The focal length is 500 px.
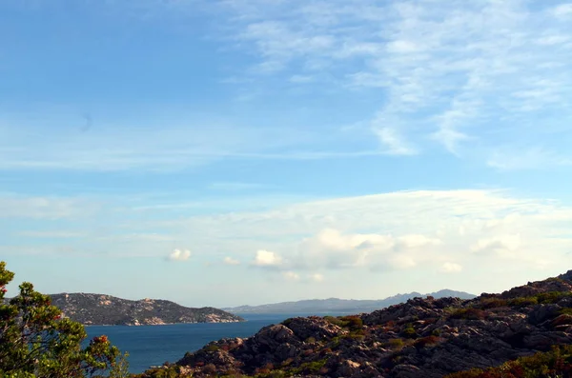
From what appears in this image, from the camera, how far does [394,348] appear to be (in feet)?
192

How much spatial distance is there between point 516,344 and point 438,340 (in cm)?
793

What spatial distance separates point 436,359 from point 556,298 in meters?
24.5

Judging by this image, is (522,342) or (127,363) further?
(522,342)

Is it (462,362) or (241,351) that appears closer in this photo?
(462,362)

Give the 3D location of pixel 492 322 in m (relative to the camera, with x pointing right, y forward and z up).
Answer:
(23.79, 57.22, -15.38)

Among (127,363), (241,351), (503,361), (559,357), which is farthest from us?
(241,351)

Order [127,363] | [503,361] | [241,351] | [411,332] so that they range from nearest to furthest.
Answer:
[127,363] < [503,361] < [411,332] < [241,351]

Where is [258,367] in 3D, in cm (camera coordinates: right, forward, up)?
(-390, 7125, -2559)

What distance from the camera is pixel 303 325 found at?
79.8 meters

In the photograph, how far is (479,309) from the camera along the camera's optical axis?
67.3 meters

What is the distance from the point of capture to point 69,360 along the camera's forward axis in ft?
83.5

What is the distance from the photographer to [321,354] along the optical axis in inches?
2502

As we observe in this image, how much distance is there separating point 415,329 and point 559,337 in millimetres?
21124

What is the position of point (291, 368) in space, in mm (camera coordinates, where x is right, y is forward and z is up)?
(643, 60906, -22105)

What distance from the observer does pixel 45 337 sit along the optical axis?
27.3 m

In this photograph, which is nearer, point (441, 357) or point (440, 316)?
point (441, 357)

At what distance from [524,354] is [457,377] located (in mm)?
18139

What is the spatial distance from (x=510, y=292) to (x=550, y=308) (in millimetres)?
24707

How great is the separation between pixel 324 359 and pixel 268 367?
1107 cm

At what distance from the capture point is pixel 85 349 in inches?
1050

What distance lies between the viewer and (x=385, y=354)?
185 feet

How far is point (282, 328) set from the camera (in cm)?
7906
